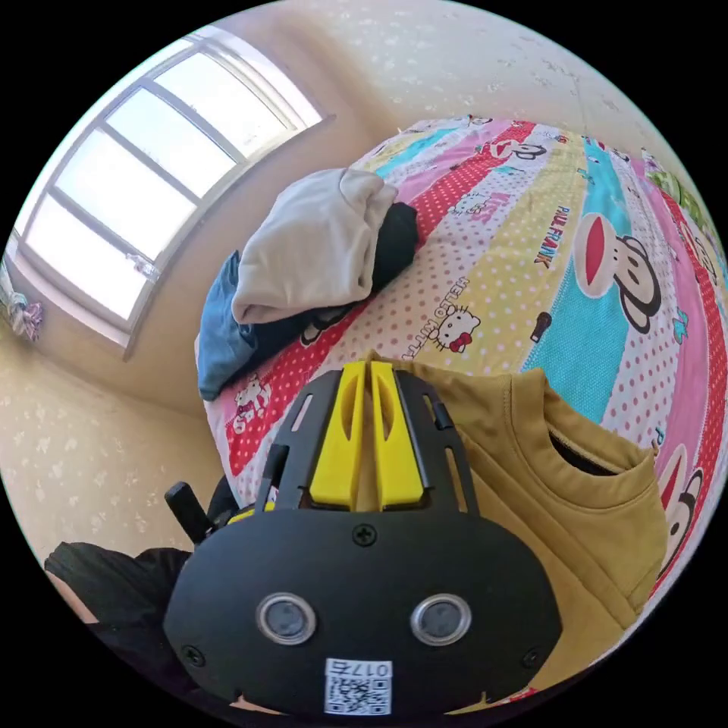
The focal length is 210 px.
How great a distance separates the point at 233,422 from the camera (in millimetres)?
377

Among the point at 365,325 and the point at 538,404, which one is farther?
the point at 365,325

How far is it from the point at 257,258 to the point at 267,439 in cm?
29.1

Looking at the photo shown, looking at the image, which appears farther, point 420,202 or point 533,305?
point 420,202

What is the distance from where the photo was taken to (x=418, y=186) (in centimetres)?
41.8

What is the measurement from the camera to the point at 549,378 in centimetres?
17.8

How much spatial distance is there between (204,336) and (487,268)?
0.59 m

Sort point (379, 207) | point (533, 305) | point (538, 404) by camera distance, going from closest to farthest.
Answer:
point (538, 404), point (533, 305), point (379, 207)

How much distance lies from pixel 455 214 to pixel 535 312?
256 mm

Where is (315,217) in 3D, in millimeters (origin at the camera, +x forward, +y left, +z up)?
(258, 70, 224)

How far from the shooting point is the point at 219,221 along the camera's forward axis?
2.862 feet

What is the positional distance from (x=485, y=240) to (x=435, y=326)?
18.5cm

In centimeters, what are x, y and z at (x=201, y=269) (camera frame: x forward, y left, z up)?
(96.2, 96.7, 60.6)

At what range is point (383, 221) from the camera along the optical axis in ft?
0.98

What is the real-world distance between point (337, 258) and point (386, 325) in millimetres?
117

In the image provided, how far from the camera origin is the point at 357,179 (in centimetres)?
27.1

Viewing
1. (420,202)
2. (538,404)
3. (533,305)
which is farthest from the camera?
(420,202)

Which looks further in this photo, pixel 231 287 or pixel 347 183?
pixel 231 287

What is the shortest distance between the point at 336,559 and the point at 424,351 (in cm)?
24.6

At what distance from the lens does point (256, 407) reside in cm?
36.9

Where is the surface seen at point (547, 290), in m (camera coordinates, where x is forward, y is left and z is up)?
(0.205, -0.242, 0.107)

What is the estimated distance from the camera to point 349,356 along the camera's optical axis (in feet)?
1.02

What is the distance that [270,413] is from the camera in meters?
0.34
